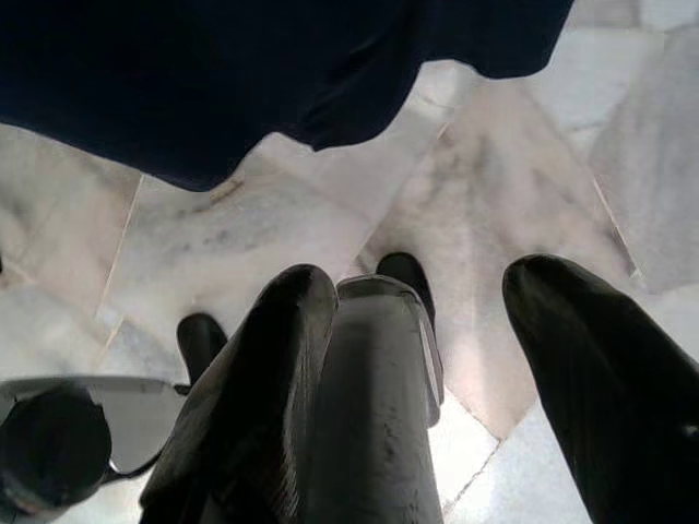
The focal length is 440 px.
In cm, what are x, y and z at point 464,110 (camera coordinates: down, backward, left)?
(-19.4, -58.6, -15.4)

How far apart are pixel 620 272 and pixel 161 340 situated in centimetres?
66.5

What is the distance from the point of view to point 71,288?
672mm

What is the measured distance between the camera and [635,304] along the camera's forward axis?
0.073 metres

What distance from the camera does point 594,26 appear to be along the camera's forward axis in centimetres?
56.5

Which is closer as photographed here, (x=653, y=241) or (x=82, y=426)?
(x=82, y=426)

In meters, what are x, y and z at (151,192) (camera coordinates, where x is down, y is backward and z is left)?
(-0.092, -0.637, 0.288)

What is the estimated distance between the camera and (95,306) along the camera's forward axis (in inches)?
26.40

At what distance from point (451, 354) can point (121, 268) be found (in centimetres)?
50.1

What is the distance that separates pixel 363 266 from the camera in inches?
24.44

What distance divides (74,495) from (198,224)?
15.32 inches

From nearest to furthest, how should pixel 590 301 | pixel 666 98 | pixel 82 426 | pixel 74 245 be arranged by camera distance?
pixel 590 301, pixel 82 426, pixel 666 98, pixel 74 245

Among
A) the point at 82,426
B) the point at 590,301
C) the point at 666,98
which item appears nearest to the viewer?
the point at 590,301

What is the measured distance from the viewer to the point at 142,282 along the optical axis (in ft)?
2.153

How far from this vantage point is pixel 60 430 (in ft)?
1.033

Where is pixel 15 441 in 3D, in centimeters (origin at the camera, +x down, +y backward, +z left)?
(12.5, -29.5, 22.4)

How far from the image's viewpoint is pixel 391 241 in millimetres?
614

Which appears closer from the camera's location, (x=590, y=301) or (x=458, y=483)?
(x=590, y=301)

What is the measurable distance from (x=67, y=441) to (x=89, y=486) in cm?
3.8

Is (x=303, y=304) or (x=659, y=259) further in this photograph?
(x=659, y=259)

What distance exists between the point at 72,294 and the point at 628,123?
0.830m

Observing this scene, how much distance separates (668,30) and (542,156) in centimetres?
21.7

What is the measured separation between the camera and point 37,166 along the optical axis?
65.2 cm
